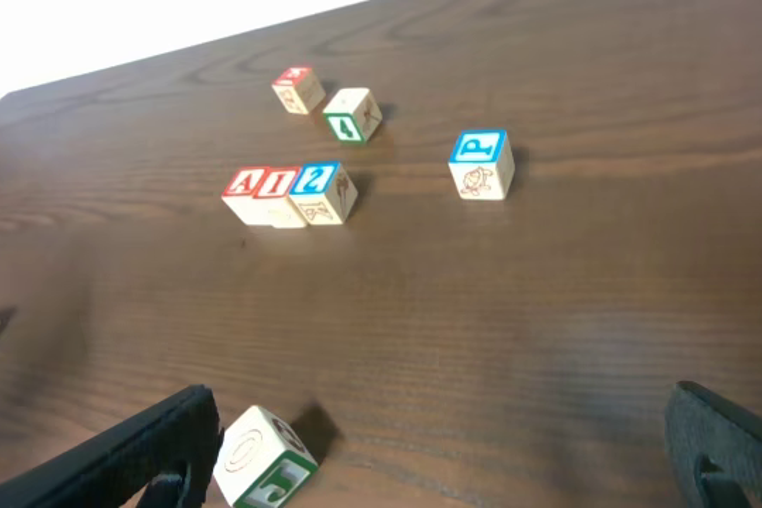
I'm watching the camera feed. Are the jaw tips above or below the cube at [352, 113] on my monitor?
Below
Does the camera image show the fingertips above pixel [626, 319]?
No
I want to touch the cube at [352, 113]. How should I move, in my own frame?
64 mm to the left, 23 mm up, 282 mm forward
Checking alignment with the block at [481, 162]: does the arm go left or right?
Right
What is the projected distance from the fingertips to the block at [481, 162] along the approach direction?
188 mm
